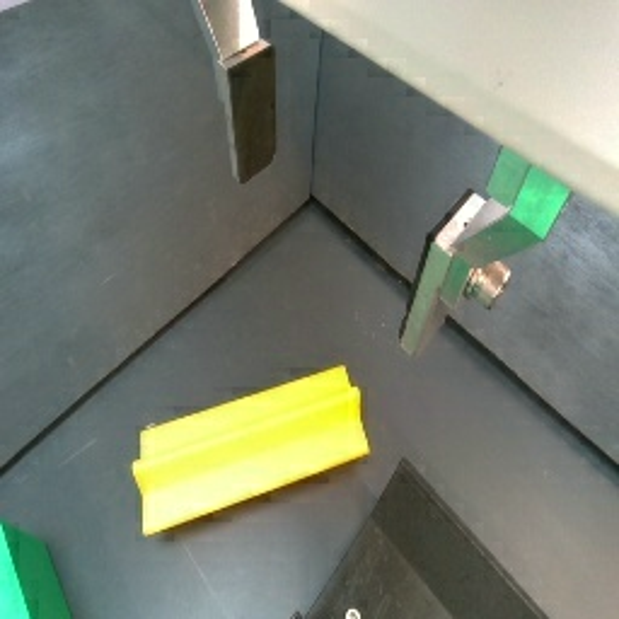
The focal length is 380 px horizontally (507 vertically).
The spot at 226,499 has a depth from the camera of 242 mm.
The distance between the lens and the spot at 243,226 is 371 mm.
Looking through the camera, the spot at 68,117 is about 292 mm away.
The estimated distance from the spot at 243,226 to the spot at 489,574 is 288 mm.
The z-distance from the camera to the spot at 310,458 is 252 mm.
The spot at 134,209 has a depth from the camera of 319 mm.
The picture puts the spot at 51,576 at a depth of 243 mm.
